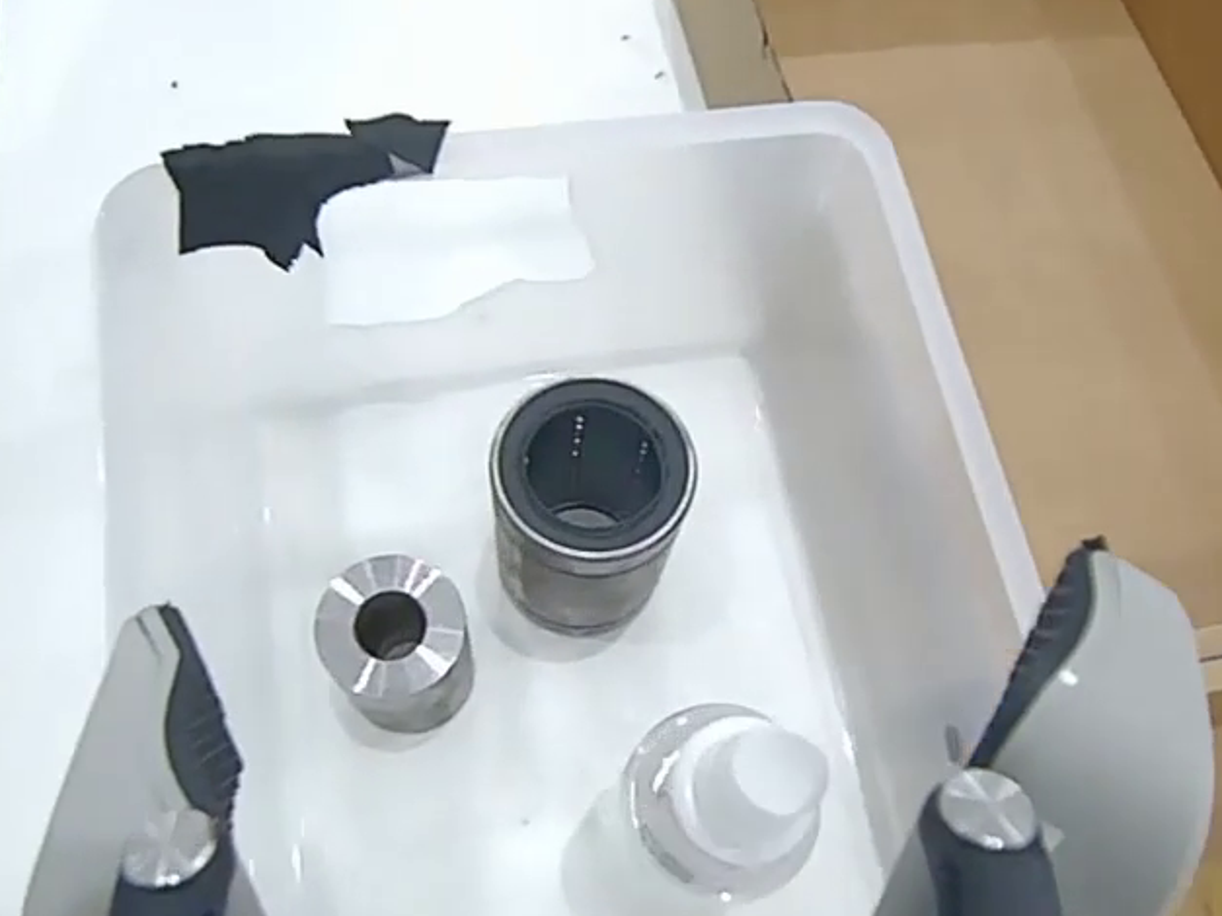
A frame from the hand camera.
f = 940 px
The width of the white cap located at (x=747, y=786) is 25 millimetres.
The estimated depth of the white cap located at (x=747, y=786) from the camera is 144 millimetres.
